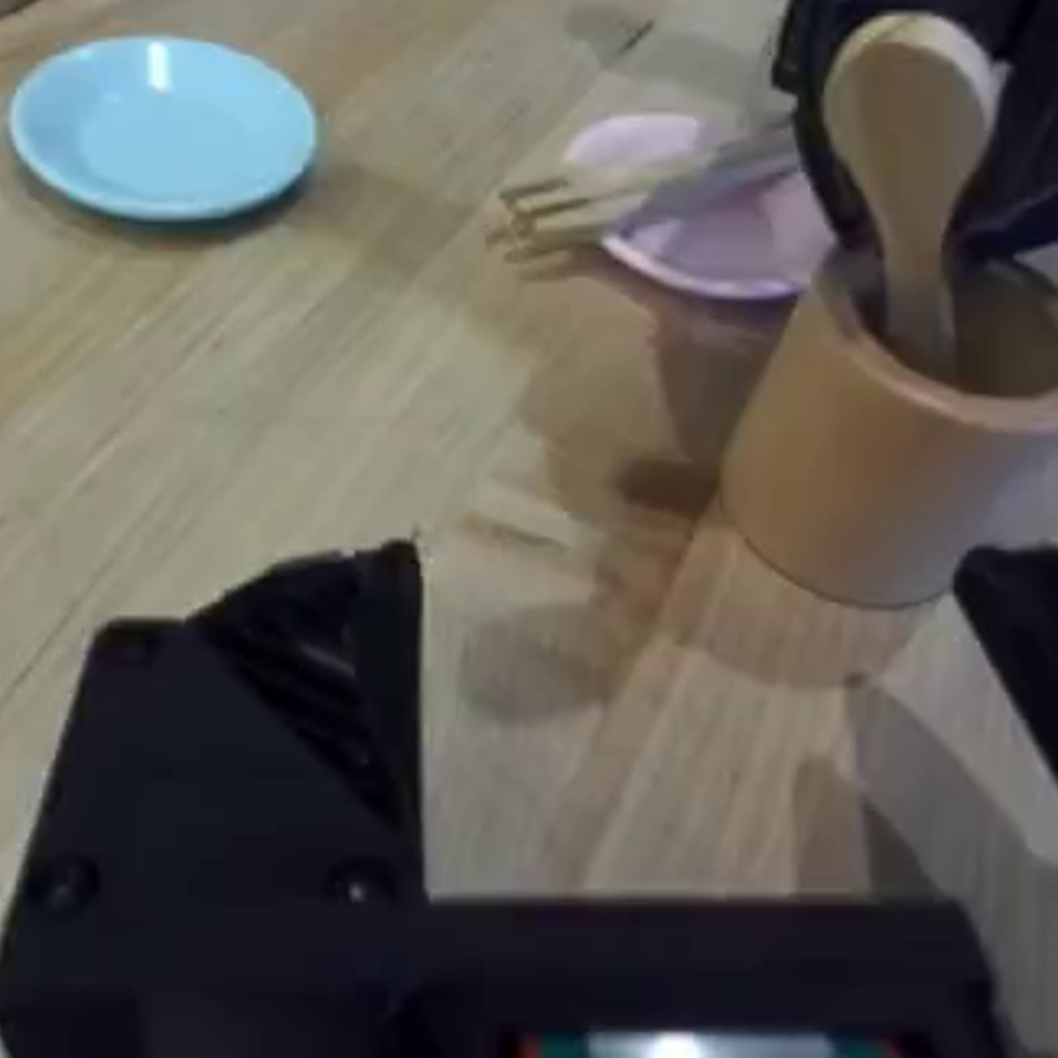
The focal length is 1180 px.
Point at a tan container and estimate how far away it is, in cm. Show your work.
Location: (877, 457)
Edge pixels: (773, 561), (1017, 268)
Size in pixels = sqrt((1017 - 773)**2 + (561 - 268)**2) = 381 px
Actual size ~ 7.7 cm
Depth = focal length * actual size / size in pixels = 1180 * 7.7 / 381 = 23.8 cm
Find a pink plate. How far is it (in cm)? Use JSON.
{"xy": [734, 255], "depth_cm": 32.0}
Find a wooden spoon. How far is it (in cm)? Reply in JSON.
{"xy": [906, 86], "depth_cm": 19.4}
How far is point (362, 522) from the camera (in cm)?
25.0
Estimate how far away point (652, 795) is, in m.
0.22
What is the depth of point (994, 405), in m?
0.22
